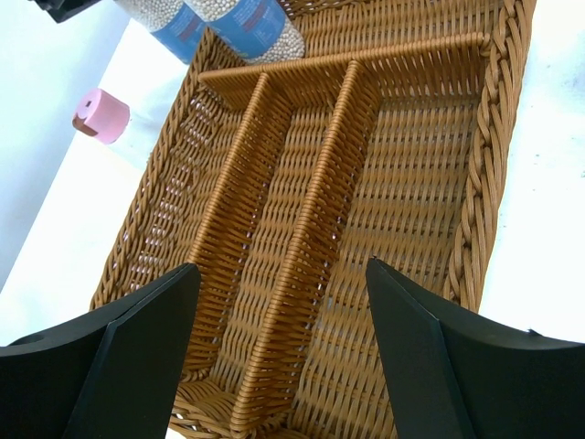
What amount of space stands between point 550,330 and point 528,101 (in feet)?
0.482

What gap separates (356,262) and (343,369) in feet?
0.237

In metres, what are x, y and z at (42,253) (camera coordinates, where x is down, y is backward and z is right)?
(0.046, -0.531, -0.376)

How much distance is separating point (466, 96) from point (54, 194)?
1.997ft

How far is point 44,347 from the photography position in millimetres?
65

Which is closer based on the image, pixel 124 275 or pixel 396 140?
pixel 396 140

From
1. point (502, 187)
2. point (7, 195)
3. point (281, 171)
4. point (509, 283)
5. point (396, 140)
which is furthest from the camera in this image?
point (7, 195)

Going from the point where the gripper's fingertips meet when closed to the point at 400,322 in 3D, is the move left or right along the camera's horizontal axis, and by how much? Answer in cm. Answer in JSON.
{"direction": "right", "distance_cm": 3.6}

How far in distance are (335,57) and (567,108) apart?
0.503ft

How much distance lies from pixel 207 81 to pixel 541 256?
30.7 centimetres

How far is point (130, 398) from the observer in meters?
0.088

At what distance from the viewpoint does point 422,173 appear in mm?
250

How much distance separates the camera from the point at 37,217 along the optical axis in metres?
0.584

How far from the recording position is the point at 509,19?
19.7 cm

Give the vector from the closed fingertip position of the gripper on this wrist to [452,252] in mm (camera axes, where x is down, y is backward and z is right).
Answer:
(-5, -24, 82)

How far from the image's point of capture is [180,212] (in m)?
0.360

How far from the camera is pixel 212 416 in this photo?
22.1cm

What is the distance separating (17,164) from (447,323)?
736 mm

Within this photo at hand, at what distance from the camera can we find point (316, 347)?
0.248m

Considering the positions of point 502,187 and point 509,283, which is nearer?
point 502,187

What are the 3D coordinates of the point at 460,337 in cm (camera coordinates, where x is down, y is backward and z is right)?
(2.2, -7.0, 3.3)

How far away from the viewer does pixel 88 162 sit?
0.551m

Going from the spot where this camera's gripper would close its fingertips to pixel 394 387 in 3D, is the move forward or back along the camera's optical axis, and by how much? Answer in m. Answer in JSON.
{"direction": "back", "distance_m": 0.039}

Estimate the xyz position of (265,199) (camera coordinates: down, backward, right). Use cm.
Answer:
(-2.0, -31.6, -2.5)

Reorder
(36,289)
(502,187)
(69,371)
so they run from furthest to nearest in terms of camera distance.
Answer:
(36,289)
(502,187)
(69,371)

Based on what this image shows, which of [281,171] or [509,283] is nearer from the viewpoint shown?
[509,283]

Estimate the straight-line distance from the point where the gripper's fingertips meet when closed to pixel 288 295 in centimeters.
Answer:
7.9
